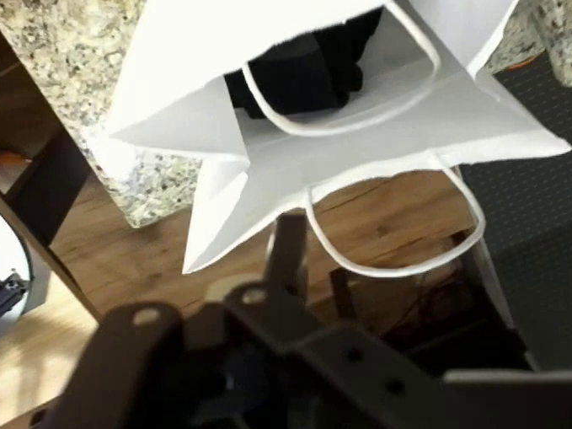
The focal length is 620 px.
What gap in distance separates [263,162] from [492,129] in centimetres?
12.8

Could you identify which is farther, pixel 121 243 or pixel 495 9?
pixel 121 243

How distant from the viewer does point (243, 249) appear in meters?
1.74

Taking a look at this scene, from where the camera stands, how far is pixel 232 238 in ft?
1.12

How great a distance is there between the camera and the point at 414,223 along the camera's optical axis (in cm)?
173.7

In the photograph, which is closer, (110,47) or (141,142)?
(141,142)

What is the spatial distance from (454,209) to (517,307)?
0.44 metres

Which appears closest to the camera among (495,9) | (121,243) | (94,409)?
(94,409)

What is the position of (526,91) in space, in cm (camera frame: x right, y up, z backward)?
(63.5, 32.5, -155.7)

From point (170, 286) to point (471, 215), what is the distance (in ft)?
2.87

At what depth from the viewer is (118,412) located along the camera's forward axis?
0.09 meters

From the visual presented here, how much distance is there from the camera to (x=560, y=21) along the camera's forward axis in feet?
1.68

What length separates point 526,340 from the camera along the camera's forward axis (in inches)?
77.59

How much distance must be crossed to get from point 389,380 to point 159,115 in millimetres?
255

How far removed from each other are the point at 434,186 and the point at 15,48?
4.148 feet

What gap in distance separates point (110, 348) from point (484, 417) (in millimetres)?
61

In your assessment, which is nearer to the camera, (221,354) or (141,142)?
(221,354)

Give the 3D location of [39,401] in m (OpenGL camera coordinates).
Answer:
(-0.338, -0.258, -0.917)

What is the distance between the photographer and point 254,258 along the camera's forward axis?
1.76 meters

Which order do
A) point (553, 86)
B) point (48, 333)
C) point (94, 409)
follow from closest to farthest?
point (94, 409)
point (48, 333)
point (553, 86)

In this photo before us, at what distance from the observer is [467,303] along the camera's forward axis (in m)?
1.88

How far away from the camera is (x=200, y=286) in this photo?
1.79m

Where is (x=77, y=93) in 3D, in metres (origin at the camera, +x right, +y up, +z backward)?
(-0.205, 0.122, -0.638)
